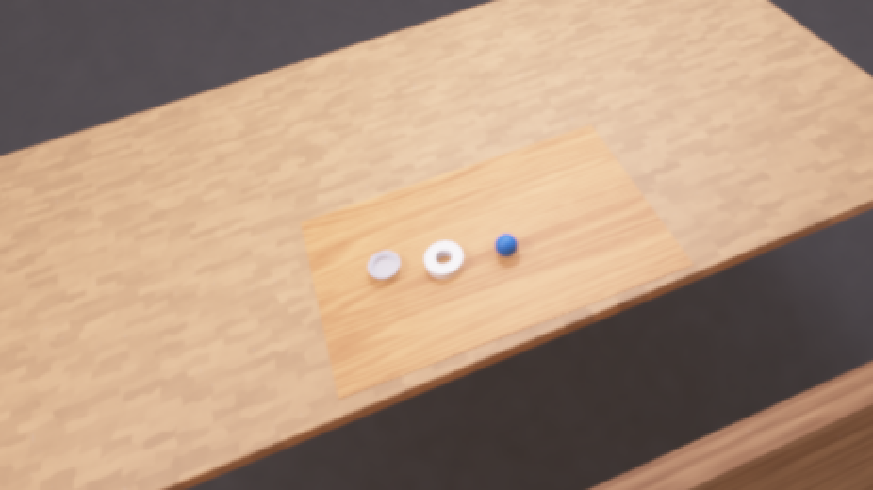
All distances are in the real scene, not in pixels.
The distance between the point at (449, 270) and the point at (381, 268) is 0.125 m.
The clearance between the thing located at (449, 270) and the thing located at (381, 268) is 0.044 m.
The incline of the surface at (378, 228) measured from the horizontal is 0 deg.
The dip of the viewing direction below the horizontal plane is 53 deg.
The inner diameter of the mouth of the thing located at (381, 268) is 0.052 m.
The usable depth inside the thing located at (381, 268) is 0.013 m.
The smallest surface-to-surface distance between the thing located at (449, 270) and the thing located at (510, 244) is 0.057 m.
